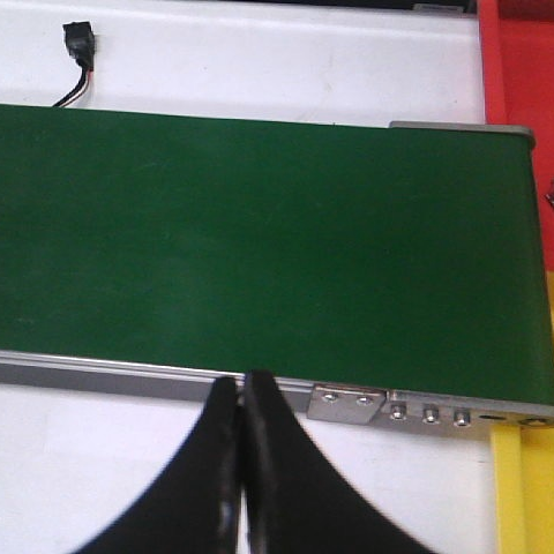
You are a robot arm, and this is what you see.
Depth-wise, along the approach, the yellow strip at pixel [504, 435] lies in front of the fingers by 14 centimetres.
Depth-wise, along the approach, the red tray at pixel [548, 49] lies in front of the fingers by 36 centimetres.
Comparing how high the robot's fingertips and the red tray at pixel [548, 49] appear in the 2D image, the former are lower.
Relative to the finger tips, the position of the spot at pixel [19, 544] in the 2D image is lower.
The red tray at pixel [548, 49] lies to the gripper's right.
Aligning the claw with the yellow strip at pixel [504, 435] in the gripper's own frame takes 13 centimetres to the right and 11 centimetres down.
